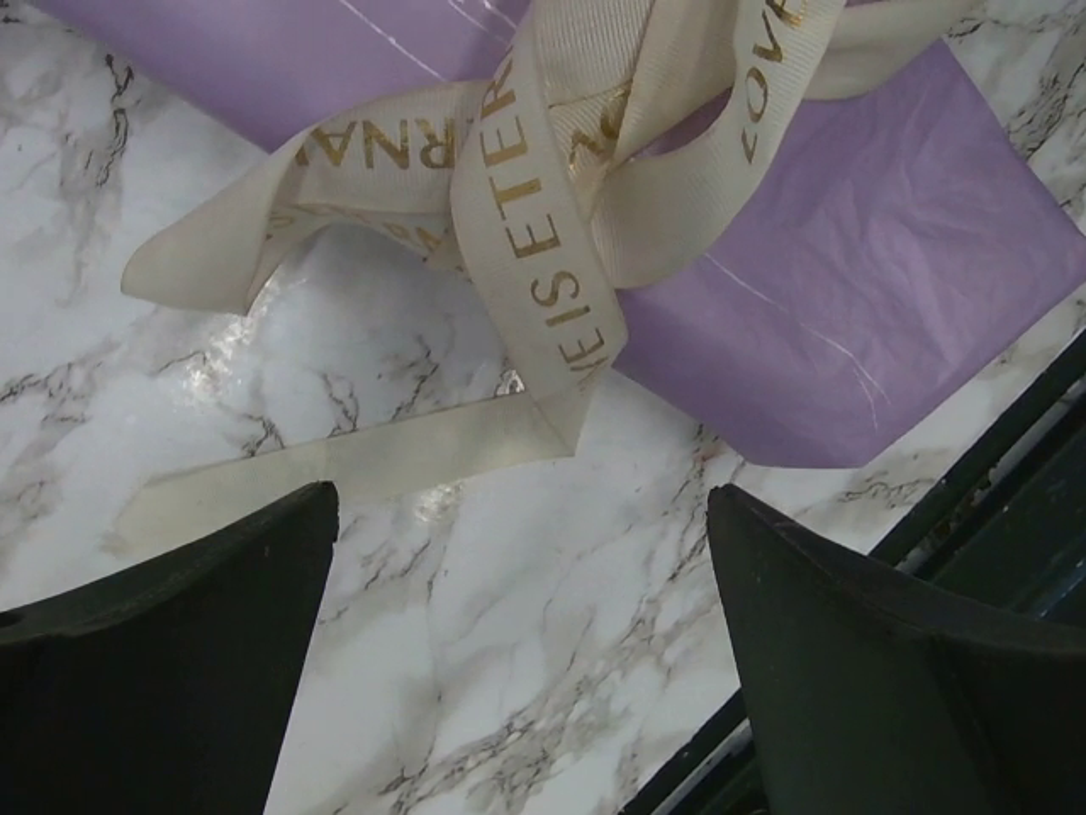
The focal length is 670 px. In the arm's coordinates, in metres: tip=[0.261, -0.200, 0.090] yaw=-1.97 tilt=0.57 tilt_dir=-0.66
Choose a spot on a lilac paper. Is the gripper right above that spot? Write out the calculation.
Lilac paper: pixel (900, 247)
Where the gripper would land: (491, 400)
Error right in the picture ≈ 0.109 m
Error up in the picture ≈ 0.051 m
Picture right, in the arm's axes = (cos(yaw), sin(yaw)) = (cos(-1.97), sin(-1.97)) = (-0.389, -0.921)
Picture up, in the arm's axes = (-sin(yaw), cos(yaw)) = (0.921, -0.389)
Move = error right · picture right + error up · picture up = 0.109 · (-0.389, -0.921) + 0.051 · (0.921, -0.389) = (0.005, -0.120) m
Goal = tip + move = (0.261, -0.200) + (0.005, -0.120) = (0.266, -0.320) m
Length of the move = √(0.005² + (-0.120)²) = 0.120 m
Lined up (within 0.02 m)? 0.120 ≥ 0.02, so no
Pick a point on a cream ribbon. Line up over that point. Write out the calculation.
Cream ribbon: pixel (526, 191)
Where the gripper would land: (491, 400)
Error right in the picture ≈ 0.001 m
Error up in the picture ≈ 0.065 m
Picture right, in the arm's axes = (cos(yaw), sin(yaw)) = (cos(-1.97), sin(-1.97)) = (-0.389, -0.921)
Picture up, in the arm's axes = (-sin(yaw), cos(yaw)) = (0.921, -0.389)
Move = error right · picture right + error up · picture up = 0.001 · (-0.389, -0.921) + 0.065 · (0.921, -0.389) = (0.059, -0.026) m
Goal = tip + move = (0.261, -0.200) + (0.059, -0.026) = (0.320, -0.226) m
Length of the move = √(0.059² + (-0.026)²) = 0.064 m
Lined up before the move (within 0.02 m)? 0.064 ≥ 0.02, so no
